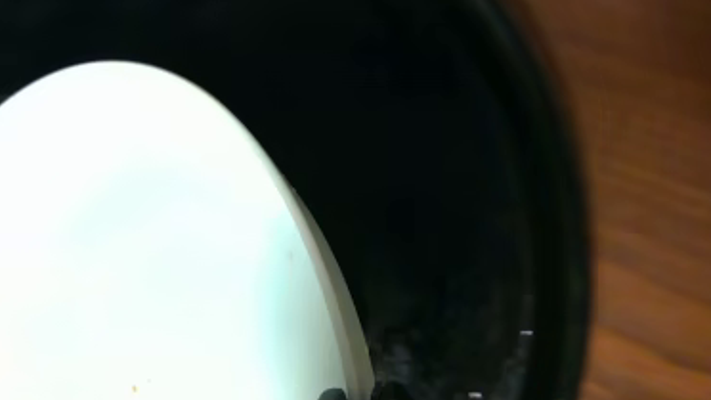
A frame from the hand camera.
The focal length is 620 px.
**please estimate depth for the spot at pixel 499,232
A: 13.6 centimeters B: 4.4 centimeters C: 7.7 centimeters D: 23.9 centimeters**
D

**The spot at pixel 195,39 farther than the spot at pixel 44,330 by?
A: 10.9 centimeters B: 27.8 centimeters C: 17.4 centimeters D: 6.9 centimeters**
A

**Find the depth of the spot at pixel 81,188.
A: 50.2 centimeters B: 94.9 centimeters C: 14.0 centimeters D: 26.5 centimeters**
C

**What's the as-the-crow-flies distance from the spot at pixel 44,330 to the spot at pixel 8,307?**
1.3 centimeters.

**The spot at pixel 8,307 or the spot at pixel 392,322: which one is farther away from the camera?
A: the spot at pixel 392,322 B: the spot at pixel 8,307**
A

**Is the spot at pixel 518,175 less than 41 centimeters out from the lens?
A: Yes B: No**
A

